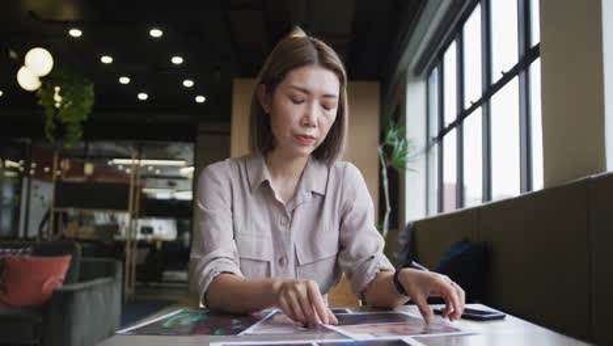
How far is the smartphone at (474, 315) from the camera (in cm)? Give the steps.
Edges: (433, 310), (504, 317)
Real span parallel to the image plane ≈ 12.1 cm
Span in pixels = √((504 - 433)² + (317 - 310)²) = 71 px
Focal length ≈ 590 px
Depth = focal length × real span / span in pixels = 590 × 12.1 / 71 = 100.5 cm
